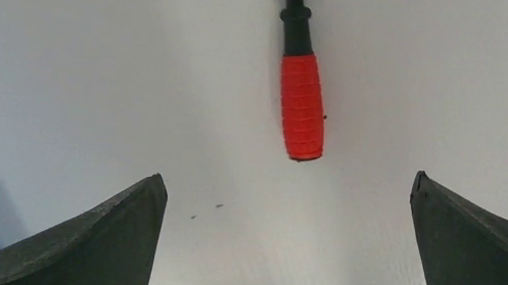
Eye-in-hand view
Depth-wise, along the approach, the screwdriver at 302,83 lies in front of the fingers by 8.3 cm.
